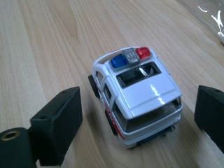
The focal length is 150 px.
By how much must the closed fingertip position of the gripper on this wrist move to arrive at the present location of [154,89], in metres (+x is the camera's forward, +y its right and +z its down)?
(-0.036, 0.002, -0.003)

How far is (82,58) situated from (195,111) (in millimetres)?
97

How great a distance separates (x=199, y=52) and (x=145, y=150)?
0.09 meters

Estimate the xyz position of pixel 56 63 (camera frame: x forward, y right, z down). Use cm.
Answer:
(13.3, -4.6, -1.7)

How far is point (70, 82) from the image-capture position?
122 millimetres

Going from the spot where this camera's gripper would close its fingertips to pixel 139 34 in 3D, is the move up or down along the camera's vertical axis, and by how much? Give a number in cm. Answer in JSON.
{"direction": "up", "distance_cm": 5.2}

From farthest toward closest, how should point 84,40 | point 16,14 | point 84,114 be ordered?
point 16,14, point 84,40, point 84,114

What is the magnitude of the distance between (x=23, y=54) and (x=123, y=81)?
0.10 metres

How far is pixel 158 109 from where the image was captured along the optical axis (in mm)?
78

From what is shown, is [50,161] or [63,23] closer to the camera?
[50,161]

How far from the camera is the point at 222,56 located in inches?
4.74

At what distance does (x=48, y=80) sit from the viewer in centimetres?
12.5

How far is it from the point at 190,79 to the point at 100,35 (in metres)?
0.09

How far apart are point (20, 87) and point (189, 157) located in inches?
5.15

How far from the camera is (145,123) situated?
7.7 cm

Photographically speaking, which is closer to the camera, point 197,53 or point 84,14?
point 197,53

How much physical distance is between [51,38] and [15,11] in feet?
0.20

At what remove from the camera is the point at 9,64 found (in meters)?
0.14

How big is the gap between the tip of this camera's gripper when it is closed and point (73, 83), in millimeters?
51

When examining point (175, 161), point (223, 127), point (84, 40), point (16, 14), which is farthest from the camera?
point (16, 14)

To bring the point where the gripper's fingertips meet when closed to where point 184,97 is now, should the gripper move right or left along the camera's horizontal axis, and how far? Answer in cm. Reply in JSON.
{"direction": "right", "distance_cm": 3.4}

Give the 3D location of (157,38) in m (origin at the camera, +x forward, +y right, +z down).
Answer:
(0.136, 0.042, -0.042)

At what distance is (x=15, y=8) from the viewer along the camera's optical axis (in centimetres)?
17.2

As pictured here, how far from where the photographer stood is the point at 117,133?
90 millimetres

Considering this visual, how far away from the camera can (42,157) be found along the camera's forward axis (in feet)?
0.21

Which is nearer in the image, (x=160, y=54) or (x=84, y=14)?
(x=160, y=54)

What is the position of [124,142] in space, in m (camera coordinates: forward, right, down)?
(0.085, 0.007, 0.033)
